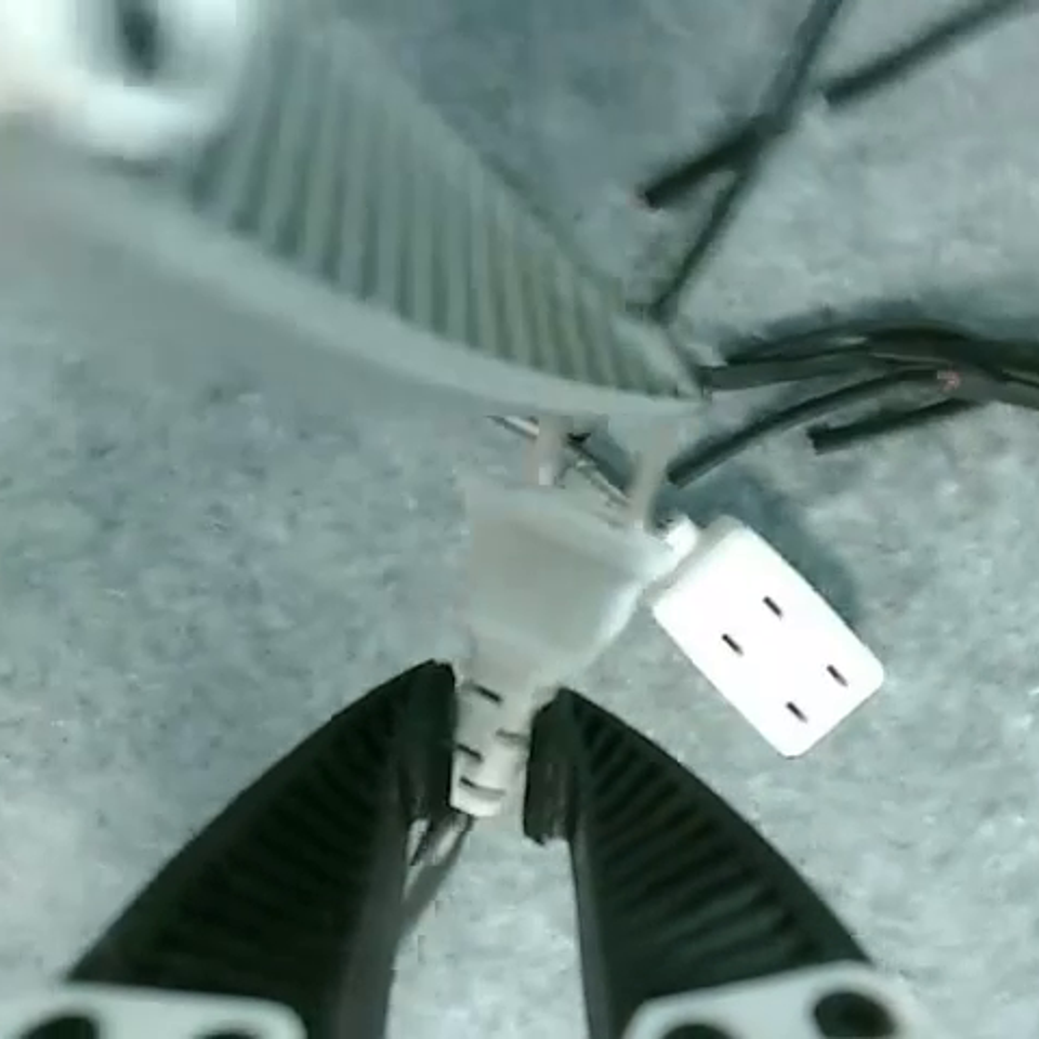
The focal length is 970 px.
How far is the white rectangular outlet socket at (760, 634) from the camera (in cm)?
21.3
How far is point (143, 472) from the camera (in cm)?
20.1
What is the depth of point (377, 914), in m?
0.093
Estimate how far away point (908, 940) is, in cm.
24.6
